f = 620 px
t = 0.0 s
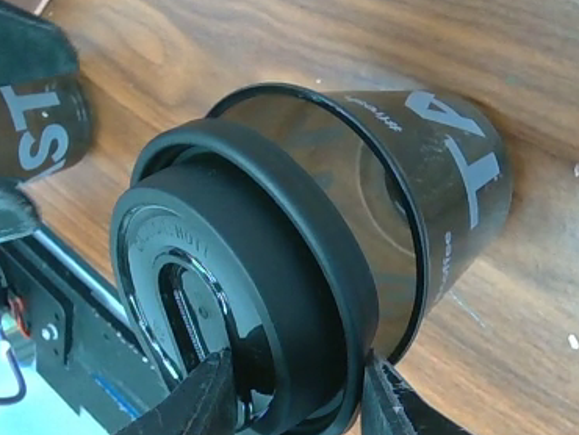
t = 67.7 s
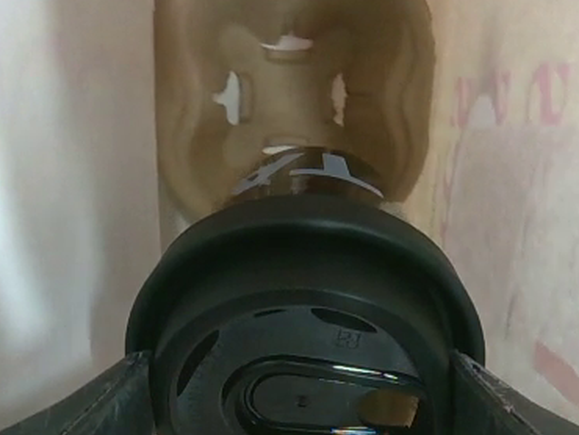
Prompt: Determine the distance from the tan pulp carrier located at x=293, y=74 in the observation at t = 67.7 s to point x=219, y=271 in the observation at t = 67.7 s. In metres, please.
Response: approximately 0.154 metres

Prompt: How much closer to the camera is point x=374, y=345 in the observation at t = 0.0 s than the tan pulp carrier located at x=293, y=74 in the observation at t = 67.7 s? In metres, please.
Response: 0.119 metres

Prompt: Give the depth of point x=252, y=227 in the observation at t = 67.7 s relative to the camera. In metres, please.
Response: approximately 0.129 metres

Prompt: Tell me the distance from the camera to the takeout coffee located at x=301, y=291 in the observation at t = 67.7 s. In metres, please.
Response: approximately 0.120 metres

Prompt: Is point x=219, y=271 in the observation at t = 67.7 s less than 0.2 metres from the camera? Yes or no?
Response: yes

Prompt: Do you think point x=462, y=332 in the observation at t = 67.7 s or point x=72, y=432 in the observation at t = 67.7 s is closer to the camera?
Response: point x=72, y=432 in the observation at t = 67.7 s

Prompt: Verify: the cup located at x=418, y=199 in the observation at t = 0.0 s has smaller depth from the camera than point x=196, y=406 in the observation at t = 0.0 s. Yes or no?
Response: no

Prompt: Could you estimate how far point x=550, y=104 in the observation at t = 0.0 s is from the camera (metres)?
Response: approximately 0.208 metres

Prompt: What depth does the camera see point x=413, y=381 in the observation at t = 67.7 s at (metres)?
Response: approximately 0.127 metres

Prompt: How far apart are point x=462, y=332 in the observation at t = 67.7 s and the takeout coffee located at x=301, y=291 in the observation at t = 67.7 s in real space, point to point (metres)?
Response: approximately 0.041 metres

